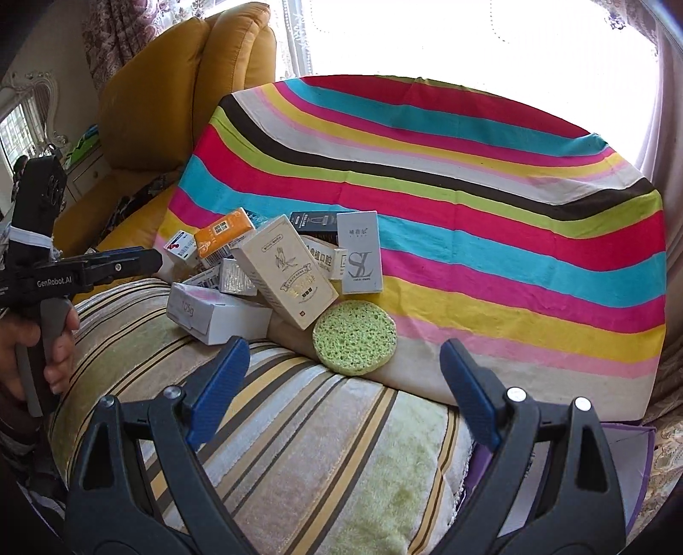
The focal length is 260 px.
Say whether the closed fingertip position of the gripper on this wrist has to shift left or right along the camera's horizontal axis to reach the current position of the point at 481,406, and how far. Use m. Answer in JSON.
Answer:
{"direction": "right", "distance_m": 0.043}

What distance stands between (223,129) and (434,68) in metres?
0.515

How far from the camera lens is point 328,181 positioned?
45.0 cm

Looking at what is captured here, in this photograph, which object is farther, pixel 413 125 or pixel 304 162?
pixel 413 125

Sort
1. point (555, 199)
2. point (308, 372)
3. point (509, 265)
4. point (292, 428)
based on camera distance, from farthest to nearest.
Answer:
point (555, 199) → point (509, 265) → point (308, 372) → point (292, 428)

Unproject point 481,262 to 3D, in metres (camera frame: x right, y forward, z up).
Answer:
(0.174, 0.305, 0.004)

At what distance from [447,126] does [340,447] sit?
0.632 metres

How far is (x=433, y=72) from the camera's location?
1.633 ft

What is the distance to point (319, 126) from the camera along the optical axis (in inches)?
22.04

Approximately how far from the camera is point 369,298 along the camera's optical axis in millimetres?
282

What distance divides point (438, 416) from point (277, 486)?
14.2 centimetres

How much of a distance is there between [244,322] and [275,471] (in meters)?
0.139

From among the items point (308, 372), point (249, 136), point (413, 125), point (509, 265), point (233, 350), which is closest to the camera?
point (233, 350)

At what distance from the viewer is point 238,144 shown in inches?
18.27

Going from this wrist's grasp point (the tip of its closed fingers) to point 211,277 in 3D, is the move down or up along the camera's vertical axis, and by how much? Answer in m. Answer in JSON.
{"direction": "up", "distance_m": 0.023}

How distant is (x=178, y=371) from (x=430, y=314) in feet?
0.802

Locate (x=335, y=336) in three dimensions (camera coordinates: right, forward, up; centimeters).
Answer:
(-1.0, 24.1, -6.6)

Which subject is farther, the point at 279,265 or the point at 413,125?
the point at 413,125

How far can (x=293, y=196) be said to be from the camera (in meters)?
0.425

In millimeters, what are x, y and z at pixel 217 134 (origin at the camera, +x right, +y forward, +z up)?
(-245, 417, 253)

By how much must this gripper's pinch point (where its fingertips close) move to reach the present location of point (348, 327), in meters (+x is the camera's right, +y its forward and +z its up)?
(0.002, 0.119, -0.023)

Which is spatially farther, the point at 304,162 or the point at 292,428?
the point at 304,162

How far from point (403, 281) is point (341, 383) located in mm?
142

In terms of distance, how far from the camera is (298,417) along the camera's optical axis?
15.1 cm

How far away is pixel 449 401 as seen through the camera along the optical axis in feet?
0.678

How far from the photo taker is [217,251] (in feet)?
0.908

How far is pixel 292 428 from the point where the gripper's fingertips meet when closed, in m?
0.076
